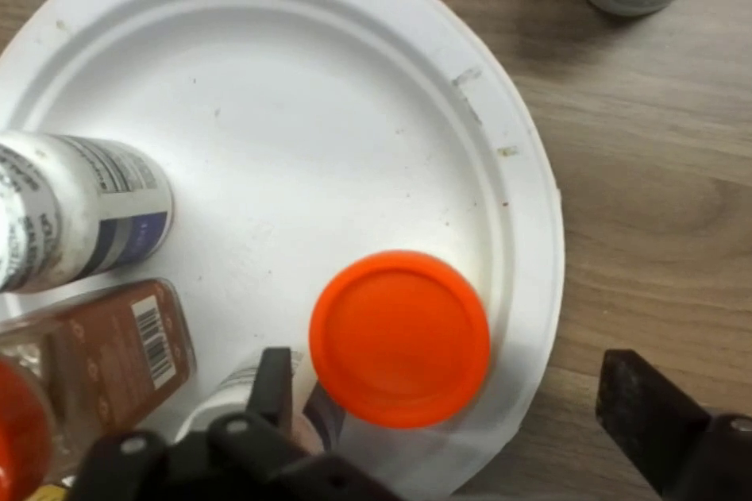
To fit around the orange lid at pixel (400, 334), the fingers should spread 0.050 m.
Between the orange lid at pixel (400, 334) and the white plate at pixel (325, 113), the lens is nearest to the orange lid.
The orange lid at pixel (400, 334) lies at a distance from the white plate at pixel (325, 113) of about 0.088 m.
